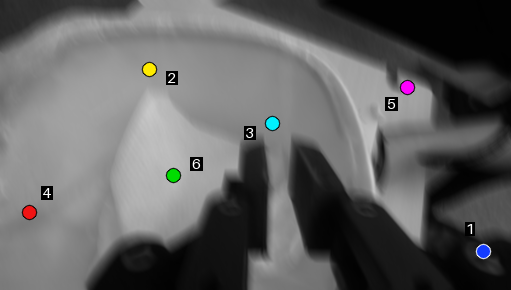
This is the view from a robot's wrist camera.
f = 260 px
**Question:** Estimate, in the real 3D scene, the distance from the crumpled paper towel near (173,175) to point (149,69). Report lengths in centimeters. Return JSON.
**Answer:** {"result_cm": 8.0}

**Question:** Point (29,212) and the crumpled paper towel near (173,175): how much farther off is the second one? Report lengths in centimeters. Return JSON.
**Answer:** {"result_cm": 5.6}

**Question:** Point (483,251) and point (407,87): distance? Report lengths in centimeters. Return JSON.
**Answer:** {"result_cm": 52.0}

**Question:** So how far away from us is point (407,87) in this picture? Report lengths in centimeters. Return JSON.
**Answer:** {"result_cm": 49.6}

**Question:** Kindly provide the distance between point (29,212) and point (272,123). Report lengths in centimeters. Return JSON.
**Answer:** {"result_cm": 17.9}

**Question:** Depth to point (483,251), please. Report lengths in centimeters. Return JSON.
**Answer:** {"result_cm": 5.6}

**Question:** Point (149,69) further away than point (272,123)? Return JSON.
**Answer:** {"result": false}

